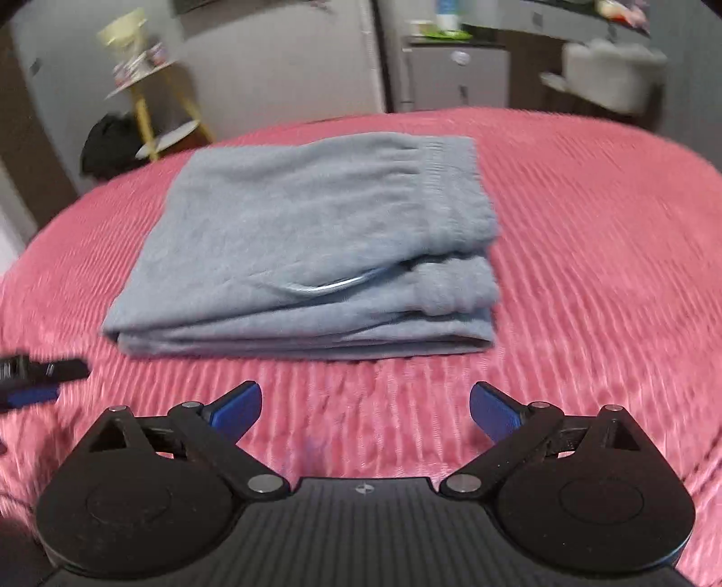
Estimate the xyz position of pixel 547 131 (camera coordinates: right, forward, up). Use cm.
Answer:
(31.9, 46.7, 31.3)

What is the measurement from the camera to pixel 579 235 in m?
0.29

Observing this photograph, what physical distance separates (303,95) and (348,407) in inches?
72.91

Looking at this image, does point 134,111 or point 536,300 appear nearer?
point 536,300

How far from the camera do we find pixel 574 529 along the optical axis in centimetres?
4.1

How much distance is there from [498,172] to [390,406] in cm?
32.6

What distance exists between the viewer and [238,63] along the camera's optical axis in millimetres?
1369

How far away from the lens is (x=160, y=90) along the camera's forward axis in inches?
53.90

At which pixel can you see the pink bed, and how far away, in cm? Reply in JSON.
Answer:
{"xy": [587, 253], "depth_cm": 27.3}

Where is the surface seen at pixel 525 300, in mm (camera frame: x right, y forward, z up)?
(126, 245, 8)

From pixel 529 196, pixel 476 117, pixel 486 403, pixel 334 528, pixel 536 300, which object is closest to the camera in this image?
pixel 334 528

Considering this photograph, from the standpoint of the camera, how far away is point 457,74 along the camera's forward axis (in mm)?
1078

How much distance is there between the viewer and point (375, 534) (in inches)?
1.85

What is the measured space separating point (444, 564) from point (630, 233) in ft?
1.32

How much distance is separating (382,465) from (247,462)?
0.13 m

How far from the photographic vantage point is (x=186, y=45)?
1.23 m

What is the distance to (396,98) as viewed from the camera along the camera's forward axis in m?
1.34

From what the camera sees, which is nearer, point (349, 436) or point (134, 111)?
point (349, 436)
